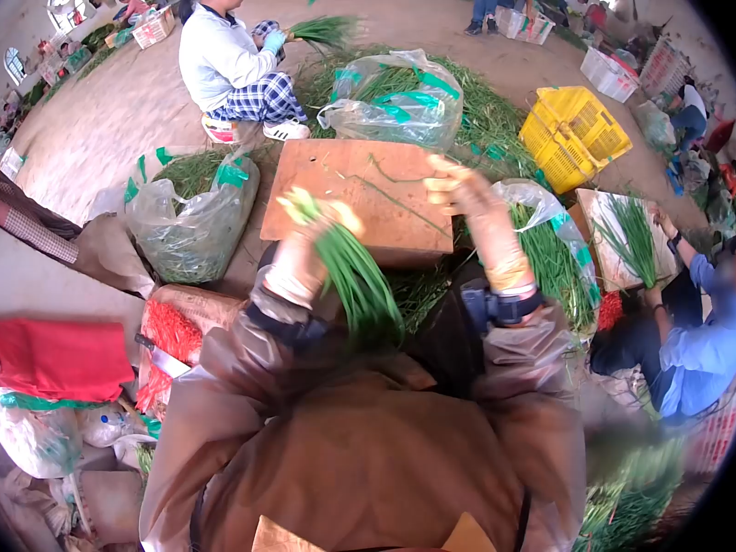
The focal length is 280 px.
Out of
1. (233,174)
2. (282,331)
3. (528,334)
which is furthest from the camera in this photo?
(233,174)

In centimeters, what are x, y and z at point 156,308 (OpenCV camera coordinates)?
(-67.5, 11.8, 72.2)

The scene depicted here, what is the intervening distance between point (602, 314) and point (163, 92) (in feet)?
8.871

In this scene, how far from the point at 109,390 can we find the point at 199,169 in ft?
2.856

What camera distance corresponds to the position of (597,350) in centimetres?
79.1

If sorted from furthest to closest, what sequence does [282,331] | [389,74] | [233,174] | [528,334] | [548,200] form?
[389,74], [233,174], [548,200], [282,331], [528,334]

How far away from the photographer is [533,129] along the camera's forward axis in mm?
1131

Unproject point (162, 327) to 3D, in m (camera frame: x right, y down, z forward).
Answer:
(-0.631, 0.173, 0.697)

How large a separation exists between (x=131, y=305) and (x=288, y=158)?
2.444ft

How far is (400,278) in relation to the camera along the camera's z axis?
907mm

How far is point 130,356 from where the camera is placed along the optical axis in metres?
0.692

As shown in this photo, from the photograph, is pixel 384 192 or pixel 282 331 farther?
pixel 384 192

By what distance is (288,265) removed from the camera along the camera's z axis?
331 mm

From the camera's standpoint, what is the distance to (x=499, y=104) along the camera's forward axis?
1.355 m

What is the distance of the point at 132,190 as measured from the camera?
2.089 feet

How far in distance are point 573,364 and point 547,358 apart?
96.6 centimetres

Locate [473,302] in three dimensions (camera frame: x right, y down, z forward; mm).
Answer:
(137, 35, 348)

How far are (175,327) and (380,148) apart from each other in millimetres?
841

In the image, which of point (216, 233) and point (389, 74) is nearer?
point (216, 233)

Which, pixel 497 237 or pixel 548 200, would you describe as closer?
pixel 497 237

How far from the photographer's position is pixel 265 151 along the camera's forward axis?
1.151 meters

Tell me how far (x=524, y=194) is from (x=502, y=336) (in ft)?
2.297

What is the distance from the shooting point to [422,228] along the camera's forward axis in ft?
2.414
